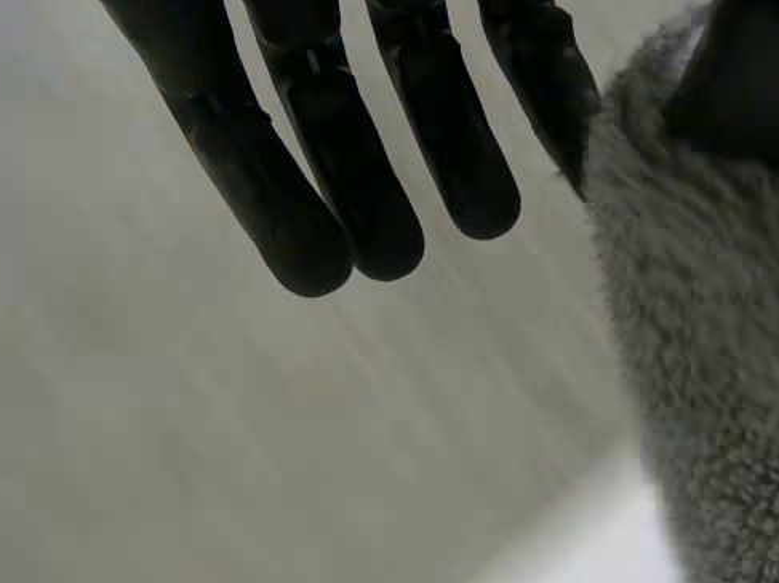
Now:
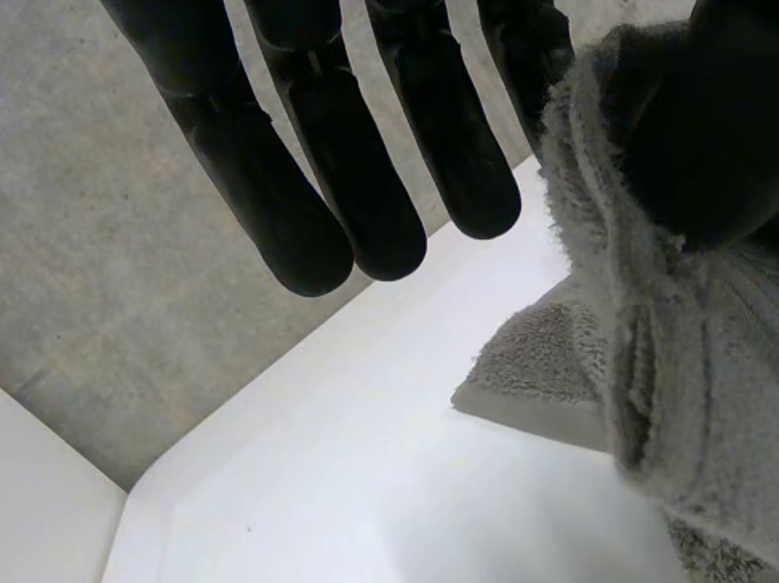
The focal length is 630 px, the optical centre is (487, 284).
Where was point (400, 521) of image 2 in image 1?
out of view
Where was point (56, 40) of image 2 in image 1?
[36, 392]
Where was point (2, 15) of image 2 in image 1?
out of view
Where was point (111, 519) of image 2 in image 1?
out of view
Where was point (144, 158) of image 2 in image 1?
[118, 527]
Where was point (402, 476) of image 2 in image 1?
out of view
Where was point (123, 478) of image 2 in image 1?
out of view
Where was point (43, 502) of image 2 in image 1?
out of view
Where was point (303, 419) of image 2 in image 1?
out of view
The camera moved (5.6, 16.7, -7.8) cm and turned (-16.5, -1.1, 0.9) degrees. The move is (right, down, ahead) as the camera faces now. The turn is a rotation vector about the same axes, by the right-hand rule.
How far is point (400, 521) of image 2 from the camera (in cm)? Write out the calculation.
Match in image 1: out of view, so can't triangulate
Depth by eye ≈ 30.7 cm
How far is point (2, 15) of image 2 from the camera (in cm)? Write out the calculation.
Match in image 1: out of view, so can't triangulate
Depth by eye ≈ 53.6 cm
